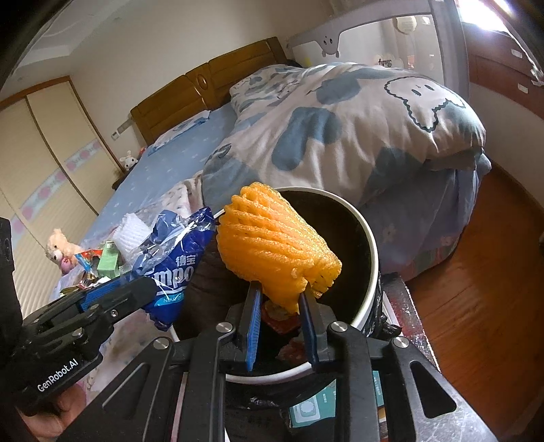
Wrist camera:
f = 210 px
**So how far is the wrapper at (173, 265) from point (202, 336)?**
0.085 m.

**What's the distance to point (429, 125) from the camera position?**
0.227 m.

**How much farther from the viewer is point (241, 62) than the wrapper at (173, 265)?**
1.431 m.

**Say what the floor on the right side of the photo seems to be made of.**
It seems to be made of reddish-brown wood or a wood-look material.

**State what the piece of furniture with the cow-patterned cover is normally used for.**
Sleeping or resting

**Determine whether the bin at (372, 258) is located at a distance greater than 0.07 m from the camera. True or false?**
True.

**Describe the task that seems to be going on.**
A crumpled orange item is being dropped into or picked out of a round bin.

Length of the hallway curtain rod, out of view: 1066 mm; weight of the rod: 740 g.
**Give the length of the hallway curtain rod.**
1066 mm

